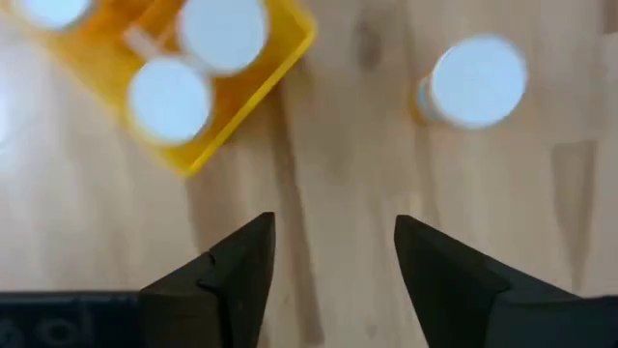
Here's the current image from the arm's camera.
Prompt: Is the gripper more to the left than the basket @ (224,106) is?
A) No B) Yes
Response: A

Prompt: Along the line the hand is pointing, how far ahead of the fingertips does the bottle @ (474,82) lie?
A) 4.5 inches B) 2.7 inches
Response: B

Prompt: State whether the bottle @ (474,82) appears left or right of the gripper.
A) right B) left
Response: A

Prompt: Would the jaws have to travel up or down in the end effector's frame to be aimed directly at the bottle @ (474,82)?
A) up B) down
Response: A

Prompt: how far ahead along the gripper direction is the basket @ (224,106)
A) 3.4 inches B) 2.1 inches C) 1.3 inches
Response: A

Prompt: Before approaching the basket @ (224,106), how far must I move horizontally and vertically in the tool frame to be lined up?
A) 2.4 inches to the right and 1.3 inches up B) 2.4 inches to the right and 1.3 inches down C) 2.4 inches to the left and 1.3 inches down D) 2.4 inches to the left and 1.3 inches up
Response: D

